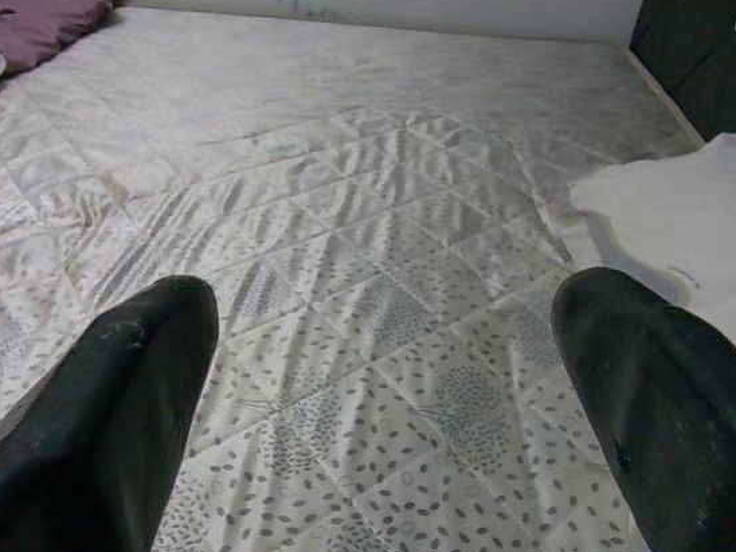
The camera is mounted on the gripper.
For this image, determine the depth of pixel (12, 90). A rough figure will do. 920mm
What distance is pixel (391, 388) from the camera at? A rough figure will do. 480mm
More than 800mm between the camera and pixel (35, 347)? nope
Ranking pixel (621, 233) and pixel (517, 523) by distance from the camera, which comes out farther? pixel (621, 233)
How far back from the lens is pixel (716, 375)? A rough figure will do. 65mm
